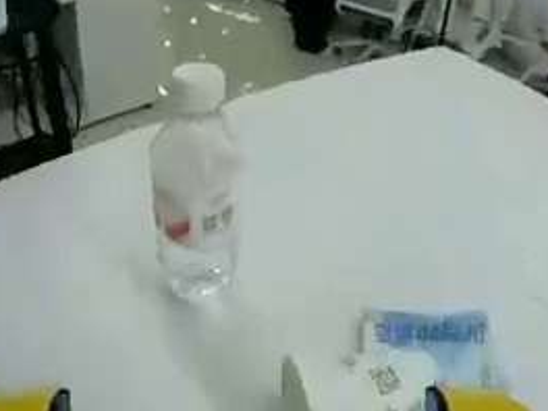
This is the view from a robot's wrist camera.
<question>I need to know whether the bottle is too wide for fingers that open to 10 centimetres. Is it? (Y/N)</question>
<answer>N</answer>
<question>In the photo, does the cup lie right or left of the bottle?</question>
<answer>Right</answer>
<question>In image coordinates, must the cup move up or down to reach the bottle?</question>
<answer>Up</answer>
